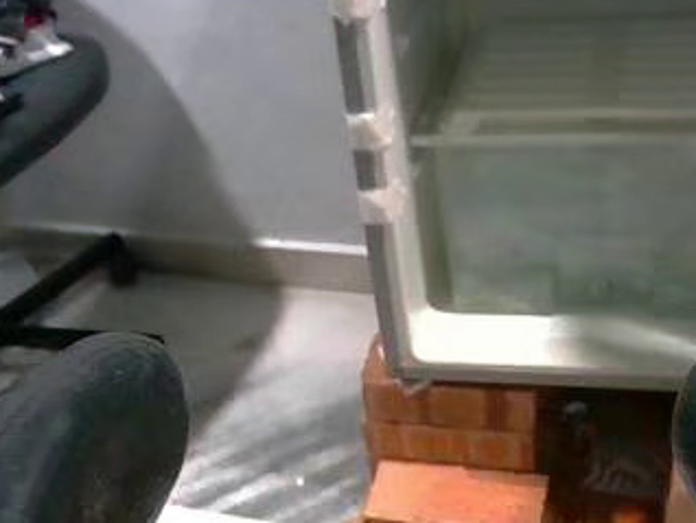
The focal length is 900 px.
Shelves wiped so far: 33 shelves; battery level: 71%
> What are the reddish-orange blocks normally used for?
Building walls and other structures
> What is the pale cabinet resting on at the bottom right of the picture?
Orange-red bricks
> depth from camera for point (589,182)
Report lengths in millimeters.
around 879 mm
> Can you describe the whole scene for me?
An open, pale refrigerator-like cabinet with a shelf inside stands on reddish-orange bricks beside a plain grey wall. Pieces of tape are stuck along its left edge, and the floor is light with striped shadows. Dark rounded gripper-like parts and black bars show at the left side of the view.
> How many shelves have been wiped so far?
33 shelves
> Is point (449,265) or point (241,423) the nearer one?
point (449,265)
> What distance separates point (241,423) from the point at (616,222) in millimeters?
around 595 mm
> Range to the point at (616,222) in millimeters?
around 895 mm
